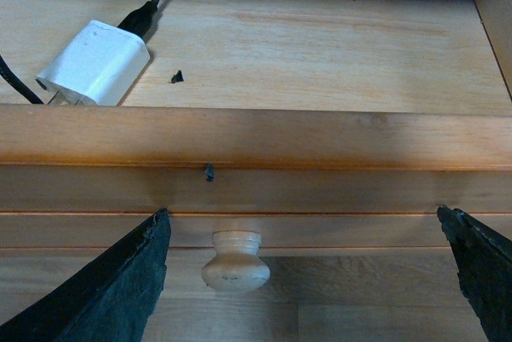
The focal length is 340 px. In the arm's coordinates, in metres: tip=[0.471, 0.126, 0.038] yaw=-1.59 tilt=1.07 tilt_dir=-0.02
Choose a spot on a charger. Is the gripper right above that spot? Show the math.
Charger: pixel (96, 69)
Spot straight below the gripper: (301, 216)
Offset right in the image ≈ -0.100 m
Offset up in the image ≈ 0.087 m
Image right, in the arm's axes = (cos(yaw), sin(yaw)) = (cos(-1.59), sin(-1.59)) = (-0.019, -1.000)
Image up, in the arm's axes = (-sin(yaw), cos(yaw)) = (1.000, -0.019)
Move = offset right × image right + offset up × image up = -0.100 × (-0.019, -1.000) + 0.087 × (1.000, -0.019) = (0.089, 0.098) m
New position = tip + move = (0.471, 0.126) + (0.089, 0.098) = (0.560, 0.224) m
Distance to move = √(0.089² + 0.098²) = 0.132 m
Lined up (within 0.02 m)? 0.132 ≥ 0.02, so no
